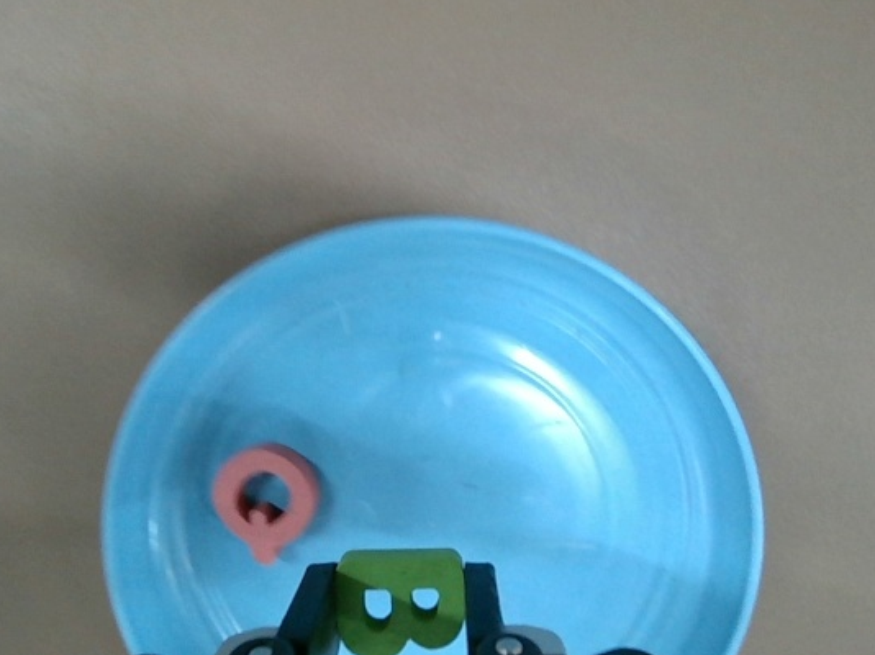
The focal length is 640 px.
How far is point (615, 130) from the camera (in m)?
0.19
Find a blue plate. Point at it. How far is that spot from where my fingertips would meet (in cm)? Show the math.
Where the fingertips would meet: at (399, 598), depth: about 16.4 cm
Blue plate: at (494, 402), depth: about 19.9 cm
Ahead = object depth - fingertip depth = 19.9 - 16.4 = 3.5 cm
Right of the fingertips: about 2.7 cm
Down from the fingertips: about -4.9 cm
Total distance = sqrt(ahead^2 + right^2 + down^2) = sqrt(3.5^2 + 2.7^2 + (-4.9)^2) = 6.6 cm
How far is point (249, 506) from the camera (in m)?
0.20
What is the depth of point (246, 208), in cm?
19.8
